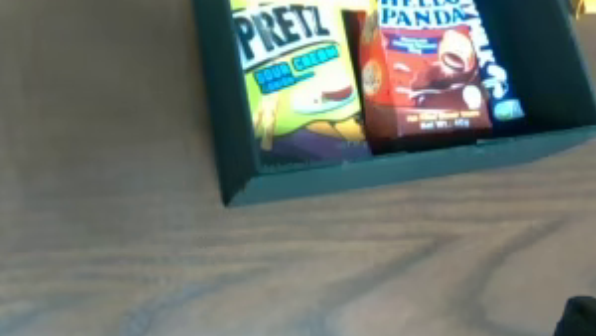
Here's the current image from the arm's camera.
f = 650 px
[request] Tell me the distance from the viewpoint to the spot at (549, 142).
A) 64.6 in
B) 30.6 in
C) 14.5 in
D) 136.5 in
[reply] C)
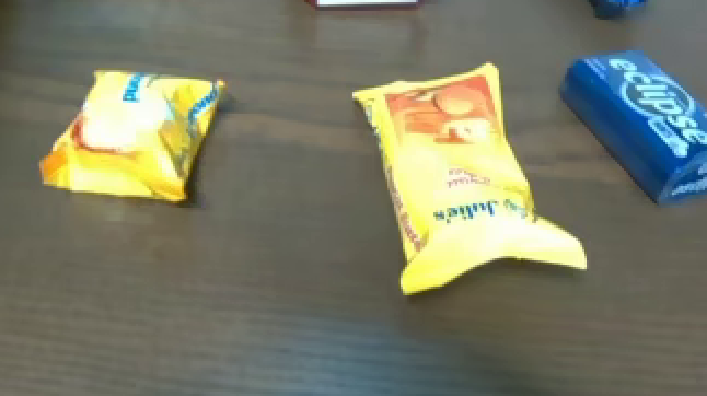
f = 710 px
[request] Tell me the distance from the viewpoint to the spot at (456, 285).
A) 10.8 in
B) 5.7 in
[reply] A)
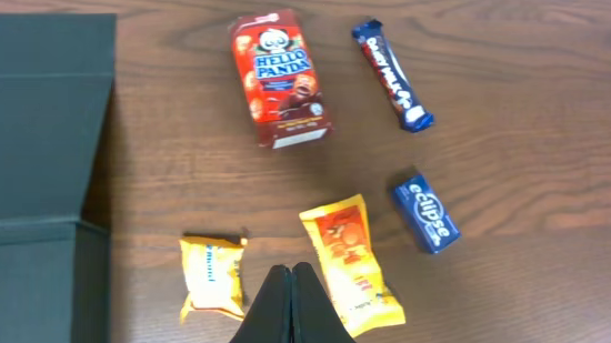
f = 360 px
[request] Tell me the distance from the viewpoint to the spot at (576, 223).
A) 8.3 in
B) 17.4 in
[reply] B)
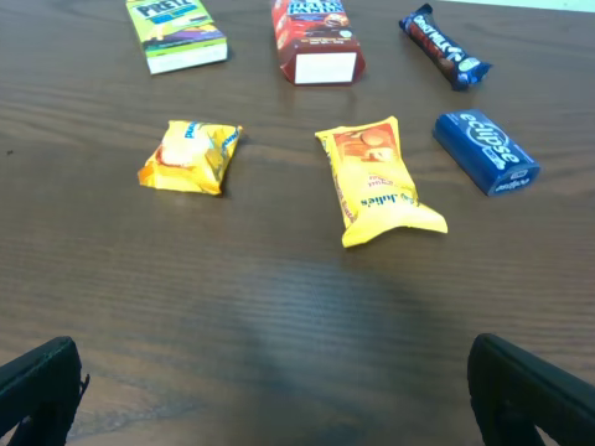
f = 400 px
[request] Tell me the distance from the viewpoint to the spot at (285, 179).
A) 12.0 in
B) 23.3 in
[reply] A)
